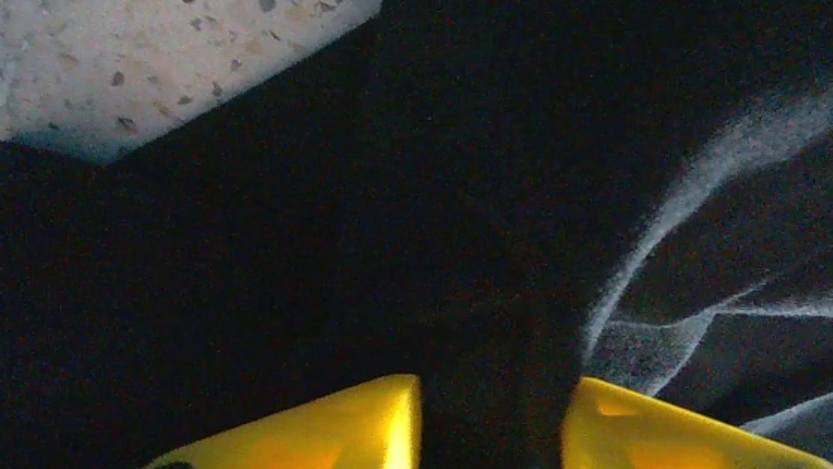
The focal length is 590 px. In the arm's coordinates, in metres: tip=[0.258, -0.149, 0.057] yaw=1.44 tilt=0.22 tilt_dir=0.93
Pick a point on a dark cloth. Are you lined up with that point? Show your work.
Dark cloth: at (634, 138)
Where the gripper would land: (462, 294)
Offset right in the picture ≈ 0.032 m
Offset up in the picture ≈ 0.029 m
Picture right, in the arm's axes = (cos(yaw), sin(yaw)) = (cos(1.44), sin(1.44)) = (0.130, 0.991)
Picture up, in the arm's axes = (-sin(yaw), cos(yaw)) = (-0.991, 0.130)
Move = offset right × picture right + offset up × picture up = 0.032 × (0.130, 0.991) + 0.029 × (-0.991, 0.130) = (-0.025, 0.035) m
Target = tip + move = (0.258, -0.149) + (-0.025, 0.035) = (0.233, -0.114) m
Distance to move = √((-0.025)² + 0.035²) = 0.043 m
Lined up (within 0.02 m)? 0.043 ≥ 0.02, so no
